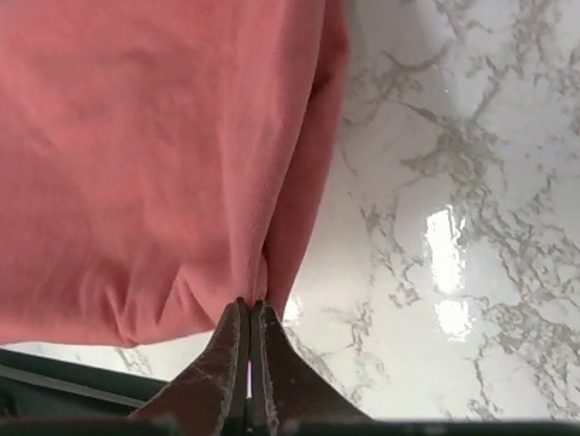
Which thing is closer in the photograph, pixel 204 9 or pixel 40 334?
pixel 204 9

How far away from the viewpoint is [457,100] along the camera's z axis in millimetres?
189

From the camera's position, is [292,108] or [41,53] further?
[41,53]

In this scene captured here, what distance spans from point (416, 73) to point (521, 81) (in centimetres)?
3.4

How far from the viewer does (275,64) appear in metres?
0.180

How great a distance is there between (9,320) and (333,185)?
16.0 cm

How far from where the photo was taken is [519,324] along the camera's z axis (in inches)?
7.79

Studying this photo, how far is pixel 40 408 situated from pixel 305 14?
0.384 m

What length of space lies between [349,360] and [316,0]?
14.7 cm

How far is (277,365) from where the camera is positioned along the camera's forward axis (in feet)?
0.322

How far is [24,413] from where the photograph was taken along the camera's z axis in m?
0.442

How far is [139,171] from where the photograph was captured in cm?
24.5

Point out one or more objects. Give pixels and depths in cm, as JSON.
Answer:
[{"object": "marble table", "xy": [445, 252], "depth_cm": 20.6}]

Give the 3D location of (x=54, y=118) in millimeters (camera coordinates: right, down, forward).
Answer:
(-116, -49, 267)

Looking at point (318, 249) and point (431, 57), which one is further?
point (318, 249)

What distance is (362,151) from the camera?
0.213m

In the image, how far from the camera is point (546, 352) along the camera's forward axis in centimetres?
19.5

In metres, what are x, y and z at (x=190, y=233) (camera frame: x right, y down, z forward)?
(-0.041, 0.007, 0.229)
